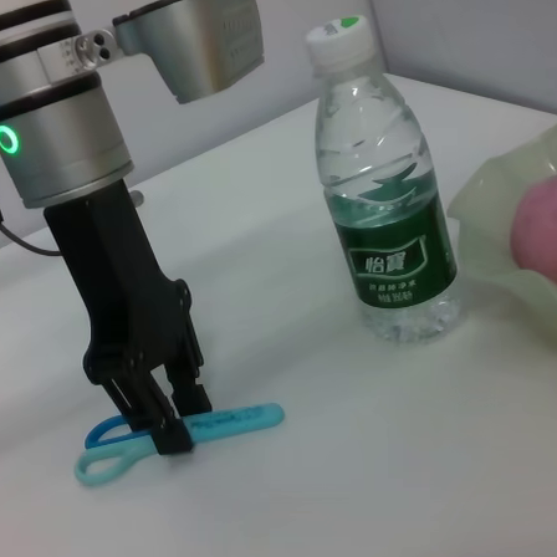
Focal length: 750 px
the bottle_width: 56 millimetres
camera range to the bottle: 371 millimetres
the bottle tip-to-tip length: 179 millimetres
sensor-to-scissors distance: 423 millimetres
